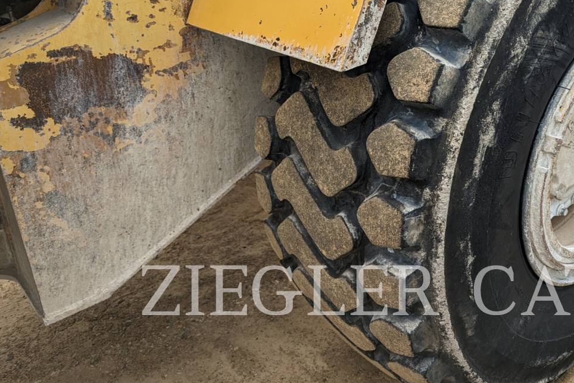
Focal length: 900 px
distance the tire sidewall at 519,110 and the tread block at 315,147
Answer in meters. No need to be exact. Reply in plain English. The distance separating the tire sidewall at 519,110 and the tread block at 315,147 is roughly 0.5 m.
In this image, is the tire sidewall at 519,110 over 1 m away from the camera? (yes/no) Yes
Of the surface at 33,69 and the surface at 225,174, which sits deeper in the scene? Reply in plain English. Given the surface at 33,69 and the surface at 225,174, the farther one from the lens is the surface at 225,174.
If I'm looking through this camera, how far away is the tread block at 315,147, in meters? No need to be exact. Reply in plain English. The tread block at 315,147 lies at roughly 2.1 m from the camera.
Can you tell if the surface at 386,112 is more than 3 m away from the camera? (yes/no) No
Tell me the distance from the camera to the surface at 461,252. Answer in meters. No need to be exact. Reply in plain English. Measured from the camera, the surface at 461,252 is 2.1 m away.
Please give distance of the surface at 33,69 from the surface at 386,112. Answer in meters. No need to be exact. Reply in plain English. The distance separating the surface at 33,69 and the surface at 386,112 is roughly 0.8 m.
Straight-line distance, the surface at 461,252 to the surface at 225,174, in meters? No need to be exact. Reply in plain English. The direct distance between the surface at 461,252 and the surface at 225,174 works out to 0.6 m.
